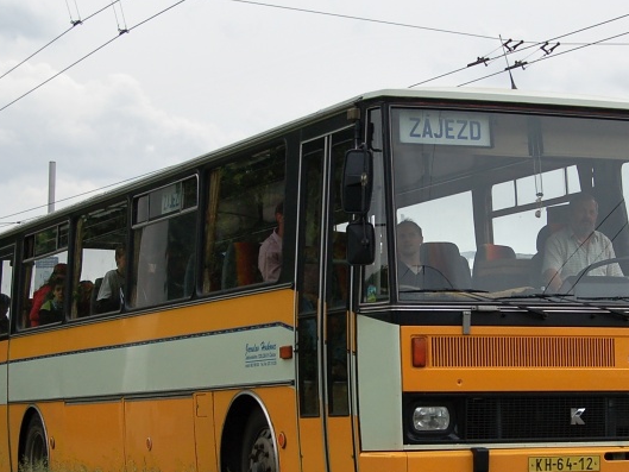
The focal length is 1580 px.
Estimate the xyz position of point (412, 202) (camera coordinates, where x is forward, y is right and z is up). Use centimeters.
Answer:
(1050, 65, 22)

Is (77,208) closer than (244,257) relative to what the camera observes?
No

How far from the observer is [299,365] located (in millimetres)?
11287

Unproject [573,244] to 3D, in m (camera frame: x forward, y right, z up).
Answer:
(10.76, 1.78, -0.06)

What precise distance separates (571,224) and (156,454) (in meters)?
4.75

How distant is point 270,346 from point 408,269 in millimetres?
1768

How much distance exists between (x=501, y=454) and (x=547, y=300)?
1.09 metres

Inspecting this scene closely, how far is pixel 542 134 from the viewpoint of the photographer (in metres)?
11.1

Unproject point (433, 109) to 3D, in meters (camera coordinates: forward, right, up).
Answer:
(10.82, 0.82, 0.86)

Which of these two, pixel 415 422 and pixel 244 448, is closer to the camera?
pixel 415 422

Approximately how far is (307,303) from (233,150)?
2.06m

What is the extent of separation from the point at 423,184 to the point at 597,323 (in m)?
1.50

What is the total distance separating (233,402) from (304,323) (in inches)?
54.4

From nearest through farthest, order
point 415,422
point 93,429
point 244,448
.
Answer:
point 415,422 → point 244,448 → point 93,429

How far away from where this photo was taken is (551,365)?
10435 mm

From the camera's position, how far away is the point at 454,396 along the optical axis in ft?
33.8

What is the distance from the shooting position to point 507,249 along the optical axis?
417 inches

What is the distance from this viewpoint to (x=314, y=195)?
11.4 metres

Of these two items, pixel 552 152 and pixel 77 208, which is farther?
pixel 77 208

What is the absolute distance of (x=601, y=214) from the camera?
1086 cm

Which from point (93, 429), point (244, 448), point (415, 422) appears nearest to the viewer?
point (415, 422)

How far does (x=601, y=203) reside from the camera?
10.9 meters

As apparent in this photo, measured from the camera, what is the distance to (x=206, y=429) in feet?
41.8
